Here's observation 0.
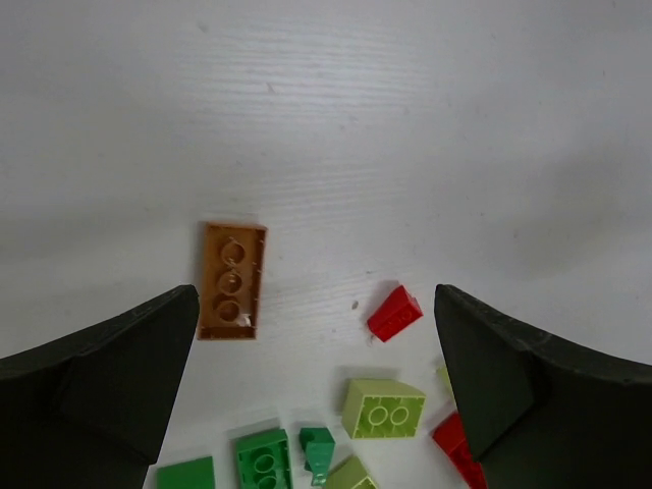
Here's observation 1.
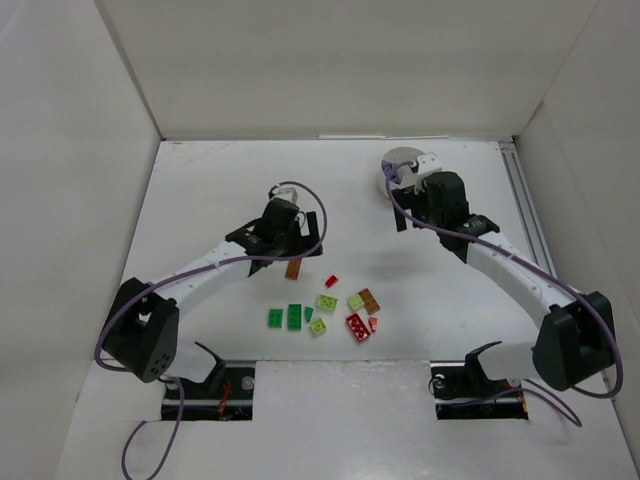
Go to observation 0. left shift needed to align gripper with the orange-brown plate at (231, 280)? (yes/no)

Yes

